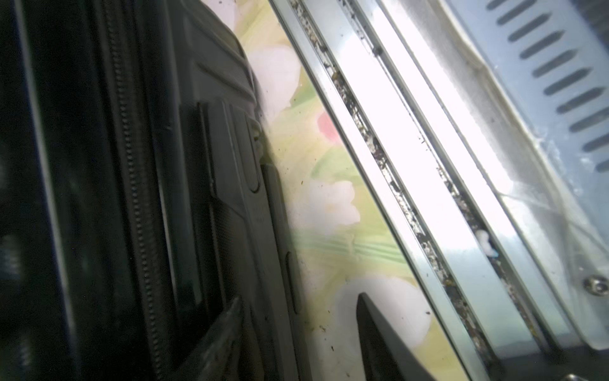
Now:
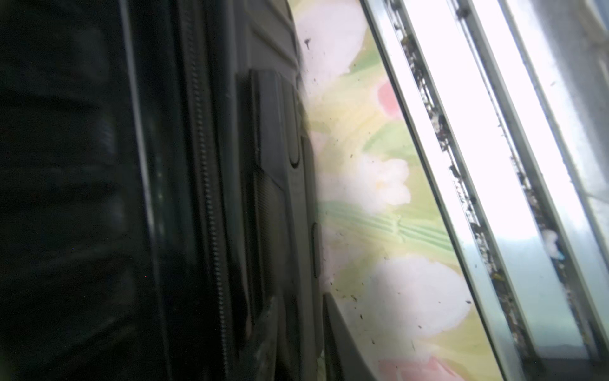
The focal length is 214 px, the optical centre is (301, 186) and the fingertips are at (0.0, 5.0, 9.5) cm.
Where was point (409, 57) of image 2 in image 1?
[341, 89]
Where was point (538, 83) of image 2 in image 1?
[443, 104]
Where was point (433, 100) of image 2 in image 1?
[366, 125]
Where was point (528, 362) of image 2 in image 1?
[491, 366]
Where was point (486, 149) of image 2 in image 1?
[416, 163]
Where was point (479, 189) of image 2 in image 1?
[416, 200]
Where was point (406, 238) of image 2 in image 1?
[362, 257]
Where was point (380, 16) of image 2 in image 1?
[311, 57]
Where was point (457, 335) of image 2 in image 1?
[425, 350]
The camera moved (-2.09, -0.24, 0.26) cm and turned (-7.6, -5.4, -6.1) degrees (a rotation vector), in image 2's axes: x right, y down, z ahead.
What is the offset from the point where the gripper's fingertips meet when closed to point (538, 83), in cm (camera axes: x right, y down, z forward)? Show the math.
Match in image 1: (443, 104)
Lens distortion: small
Without the rotation = (443, 104) rotated by (7.6, 5.4, 6.1) degrees = (495, 81)
Disparity in x = 495 - 538 = -43 px
Pixels from centre = 495 - 301 = 194 px
Depth = (focal length * move right - pixels from centre * move ahead) / disparity = (214 * (-2.09) - 194 * 0.26) / (-43) = (-447.26 - 50.44) / (-43) = -497.7 / (-43) = 11.6 cm
Right of the camera ≈ 12.9 cm
Down from the camera ≈ -5.2 cm
Offset = (right, down, depth) - fingertips = (12.9, -5.2, 11.6) - (0.0, 5.0, 9.5) = (12.9, -10.2, 2.1) cm
Is that point where the fingertips would close? no
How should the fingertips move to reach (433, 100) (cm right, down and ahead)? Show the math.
Match in image 1: (366, 125)
Lens distortion: small
Without the rotation = (366, 125) rotated by (7.6, 5.4, 6.1) degrees = (401, 99)
Disparity in x = 401 - 433 = -32 px
Pixels from centre = 401 - 301 = 100 px
Depth = (focal length * move right - pixels from centre * move ahead) / disparity = (214 * (-2.09) - 100 * 0.26) / (-32) = (-447.26 - 26) / (-32) = -473.26 / (-32) = 14.8 cm
Right of the camera ≈ 9.1 cm
Down from the camera ≈ -5.6 cm
Offset = (right, down, depth) - fingertips = (9.1, -5.6, 14.8) - (0.0, 5.0, 9.5) = (9.1, -10.6, 5.3) cm
Is that point where the fingertips would close? no
